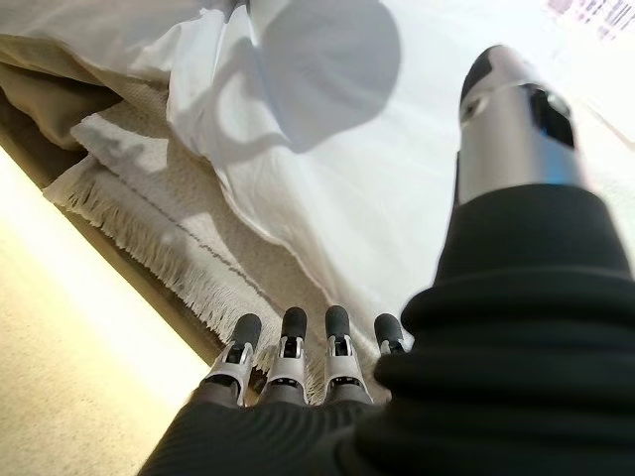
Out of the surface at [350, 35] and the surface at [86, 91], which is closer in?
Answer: the surface at [350, 35]
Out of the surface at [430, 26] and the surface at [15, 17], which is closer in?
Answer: the surface at [430, 26]
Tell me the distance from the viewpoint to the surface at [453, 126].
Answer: roughly 282 mm
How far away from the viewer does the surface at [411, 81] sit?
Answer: roughly 275 mm
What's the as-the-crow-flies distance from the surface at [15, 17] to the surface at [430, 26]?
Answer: roughly 418 mm
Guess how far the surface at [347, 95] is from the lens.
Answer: roughly 283 mm
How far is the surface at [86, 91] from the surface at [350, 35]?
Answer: roughly 311 mm
